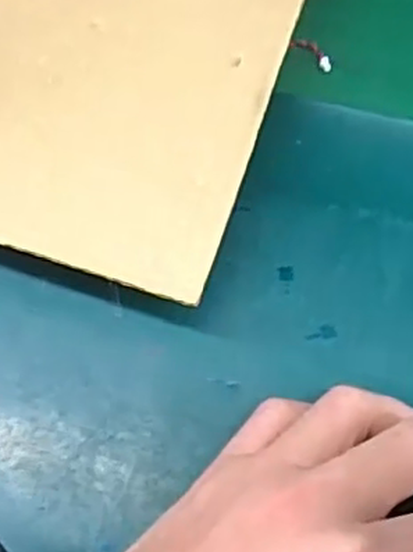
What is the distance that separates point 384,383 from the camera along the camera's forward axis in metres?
0.310

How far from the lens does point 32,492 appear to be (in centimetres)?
29.2

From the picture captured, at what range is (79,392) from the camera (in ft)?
0.998

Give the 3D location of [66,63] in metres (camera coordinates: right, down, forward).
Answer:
(-0.050, -0.076, 0.283)

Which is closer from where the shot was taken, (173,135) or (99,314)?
(173,135)

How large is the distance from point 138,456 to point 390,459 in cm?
9.5

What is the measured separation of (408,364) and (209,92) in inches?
5.10

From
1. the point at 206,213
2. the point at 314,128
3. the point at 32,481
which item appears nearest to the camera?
the point at 206,213

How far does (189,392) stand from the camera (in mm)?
306

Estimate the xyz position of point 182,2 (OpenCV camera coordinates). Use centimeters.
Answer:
(-0.9, -10.2, 29.6)

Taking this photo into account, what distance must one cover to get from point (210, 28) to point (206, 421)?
148 millimetres

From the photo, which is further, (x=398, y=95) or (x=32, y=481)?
(x=398, y=95)

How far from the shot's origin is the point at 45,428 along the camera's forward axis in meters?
0.299

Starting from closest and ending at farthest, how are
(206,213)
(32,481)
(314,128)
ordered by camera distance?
(206,213)
(32,481)
(314,128)

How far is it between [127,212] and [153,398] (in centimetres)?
8.0

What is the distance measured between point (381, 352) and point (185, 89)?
0.126 meters

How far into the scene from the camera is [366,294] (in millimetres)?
313

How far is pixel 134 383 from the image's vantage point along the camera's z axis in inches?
12.03

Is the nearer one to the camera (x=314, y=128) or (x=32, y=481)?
(x=32, y=481)

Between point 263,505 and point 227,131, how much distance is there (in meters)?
0.127

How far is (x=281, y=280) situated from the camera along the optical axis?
1.030 ft

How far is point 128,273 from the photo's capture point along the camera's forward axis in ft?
0.855

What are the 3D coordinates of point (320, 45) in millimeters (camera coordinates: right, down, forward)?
(50, -102, 354)
